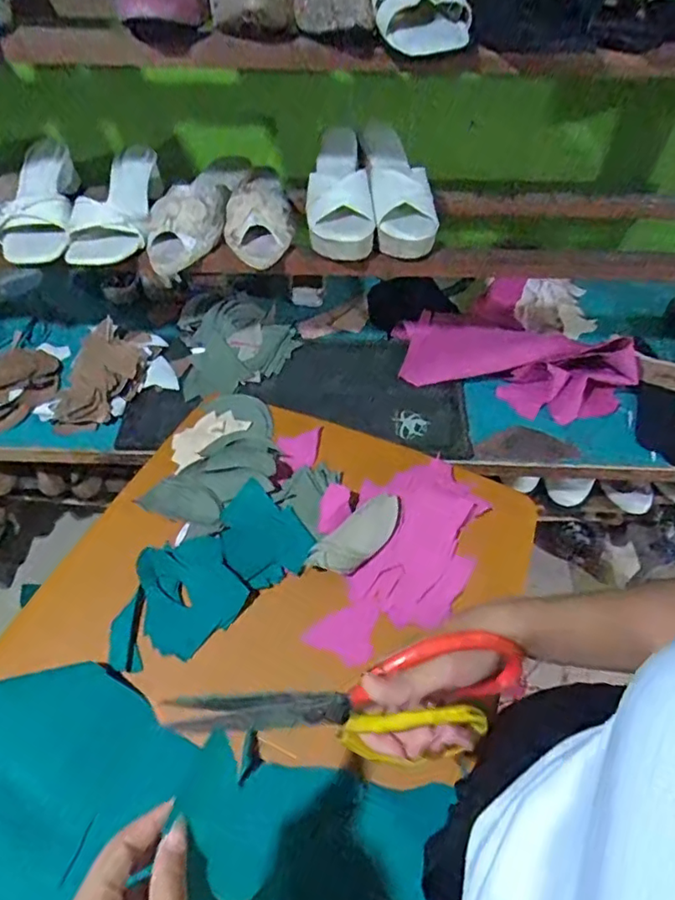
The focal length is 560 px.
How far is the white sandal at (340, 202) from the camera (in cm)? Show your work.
Edges: (329, 128), (348, 261)
Real span ≈ 18.0 cm
Span in pixels = √((348 − 329)² + (261 − 128)²) = 134 px
Depth = focal length × real span / span in pixels = 560 × 18.0 / 134 = 75.2 cm
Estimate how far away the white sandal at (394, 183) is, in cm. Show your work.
Edges: (389, 126), (413, 260)
Real span ≈ 17.9 cm
Span in pixels = √((413 − 389)² + (260 − 126)²) = 136 px
Depth = focal length × real span / span in pixels = 560 × 17.9 / 136 = 73.7 cm
